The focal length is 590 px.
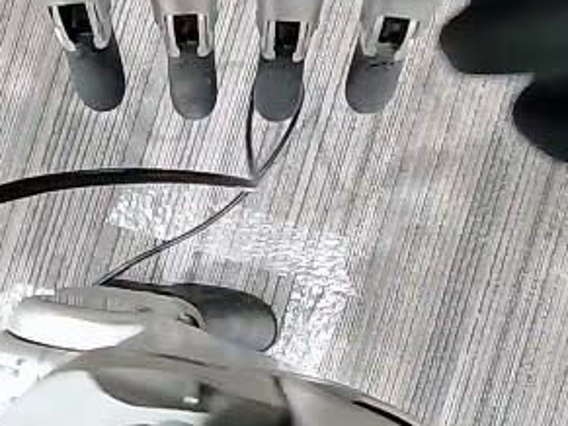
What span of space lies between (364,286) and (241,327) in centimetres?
13.4

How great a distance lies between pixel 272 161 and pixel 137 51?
0.18 m

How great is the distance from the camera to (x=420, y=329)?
2.030 feet

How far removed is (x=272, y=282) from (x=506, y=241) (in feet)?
0.80

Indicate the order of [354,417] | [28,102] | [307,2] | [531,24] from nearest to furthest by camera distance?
[531,24] < [354,417] < [307,2] < [28,102]

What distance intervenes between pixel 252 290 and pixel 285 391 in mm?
495

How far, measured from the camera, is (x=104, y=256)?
0.59 meters

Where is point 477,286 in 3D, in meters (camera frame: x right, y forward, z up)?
(0.196, 0.626, -0.074)

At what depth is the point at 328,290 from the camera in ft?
2.00

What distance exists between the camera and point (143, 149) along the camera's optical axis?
60.9 cm

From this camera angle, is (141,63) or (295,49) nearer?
(295,49)

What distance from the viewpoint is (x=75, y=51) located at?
0.15 meters

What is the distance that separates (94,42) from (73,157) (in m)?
0.48

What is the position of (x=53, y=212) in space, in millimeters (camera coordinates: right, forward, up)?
(-235, 584, 1)

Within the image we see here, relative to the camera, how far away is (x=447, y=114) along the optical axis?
24.56 inches

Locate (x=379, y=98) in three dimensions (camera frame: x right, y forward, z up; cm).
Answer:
(2.9, 18.1, 3.5)

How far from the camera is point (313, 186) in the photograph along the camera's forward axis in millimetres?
608

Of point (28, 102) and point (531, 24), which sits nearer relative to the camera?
point (531, 24)

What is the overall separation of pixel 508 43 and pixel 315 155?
550 millimetres

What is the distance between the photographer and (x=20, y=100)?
59.0 cm

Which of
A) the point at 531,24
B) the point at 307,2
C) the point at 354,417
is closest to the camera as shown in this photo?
the point at 531,24

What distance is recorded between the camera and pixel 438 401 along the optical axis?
620mm
